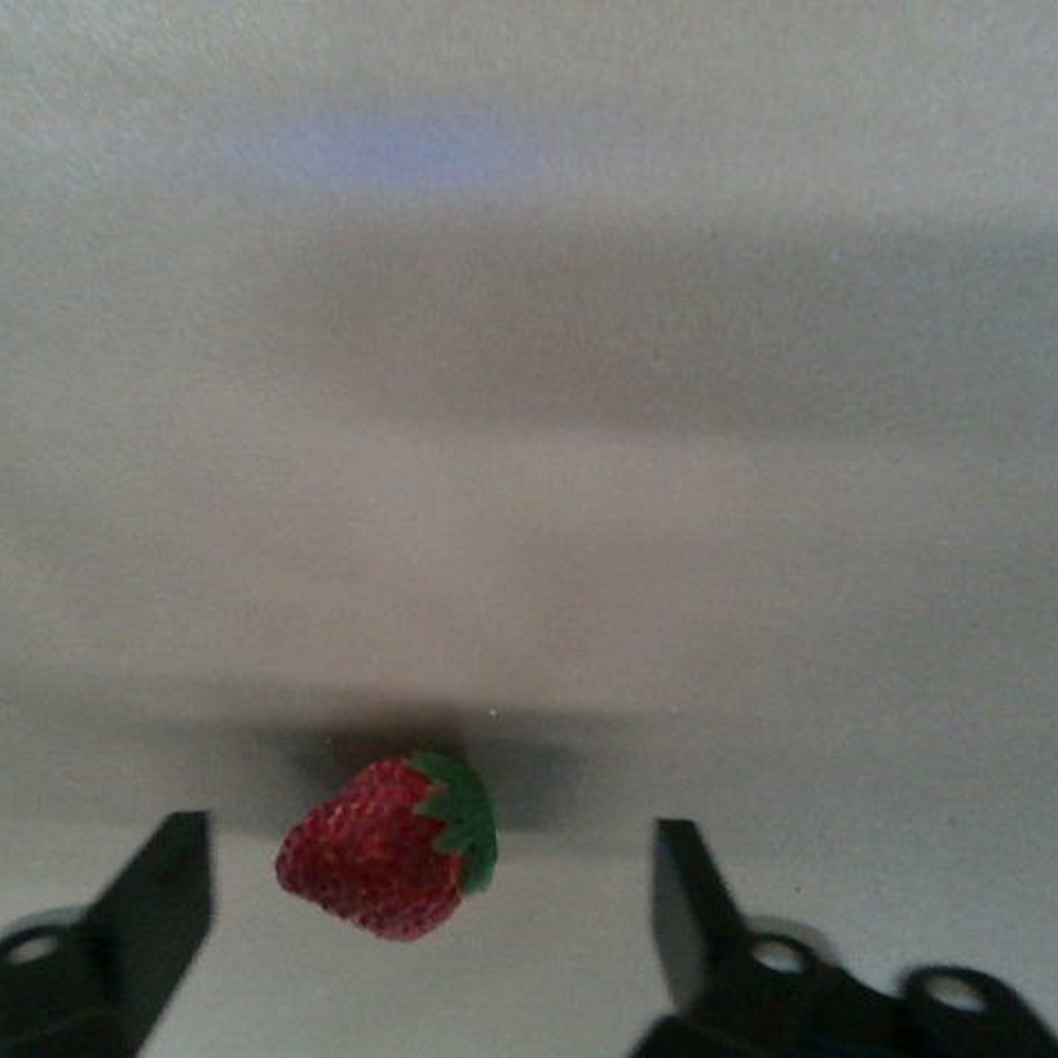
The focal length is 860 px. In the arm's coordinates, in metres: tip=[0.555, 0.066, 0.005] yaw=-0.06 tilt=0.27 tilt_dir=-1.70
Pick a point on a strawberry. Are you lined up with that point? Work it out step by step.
Strawberry: pixel (389, 854)
Spot straight below the gripper: (438, 842)
Gap right in the image ~ -0.008 m
Gap up in the image ~ 0.011 m
Image right, in the arm's axes = (cos(yaw), sin(yaw)) = (cos(-0.06), sin(-0.06)) = (0.998, -0.060)
Image up, in the arm's axes = (-sin(yaw), cos(yaw)) = (0.060, 0.998)
Move = gap right * image right + gap up * image up = -0.008 * (0.998, -0.060) + 0.011 * (0.060, 0.998) = (-0.007, 0.011) m
Target = tip + move = (0.555, 0.066) + (-0.007, 0.011) = (0.548, 0.077) m
Length of the move = sqrt((-0.007)**2 + 0.011**2) = 0.013 m
Lined up (within 0.02 m)? 0.013 < 0.02, so yes
